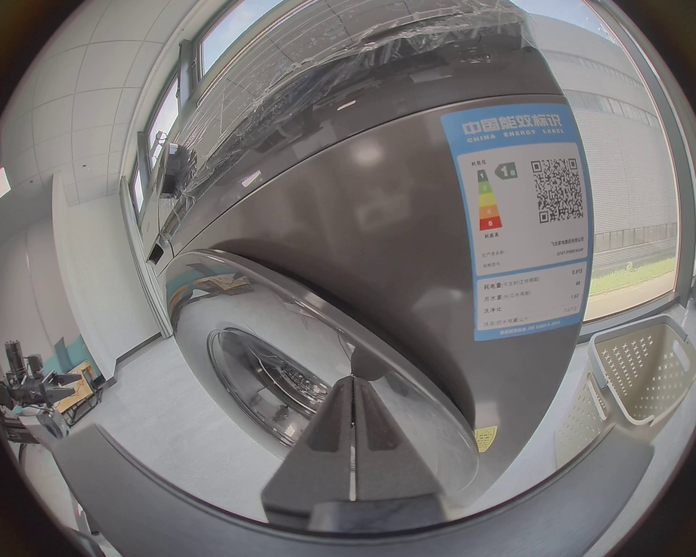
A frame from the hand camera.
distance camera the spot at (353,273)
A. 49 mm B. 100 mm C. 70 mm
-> B
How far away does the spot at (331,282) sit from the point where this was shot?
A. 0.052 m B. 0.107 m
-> B
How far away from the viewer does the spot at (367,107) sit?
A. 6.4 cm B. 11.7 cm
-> A
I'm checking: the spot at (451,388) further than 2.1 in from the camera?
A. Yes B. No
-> A
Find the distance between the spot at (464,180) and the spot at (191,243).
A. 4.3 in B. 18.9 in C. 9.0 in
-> C
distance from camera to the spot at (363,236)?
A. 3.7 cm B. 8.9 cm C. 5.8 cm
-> B
